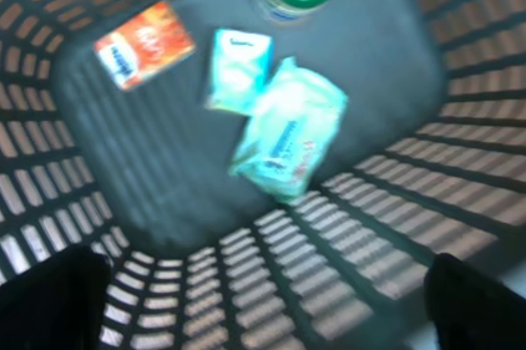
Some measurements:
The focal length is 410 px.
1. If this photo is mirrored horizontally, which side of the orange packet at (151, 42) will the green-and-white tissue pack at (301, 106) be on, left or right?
left
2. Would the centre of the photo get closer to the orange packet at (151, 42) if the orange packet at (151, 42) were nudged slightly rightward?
yes
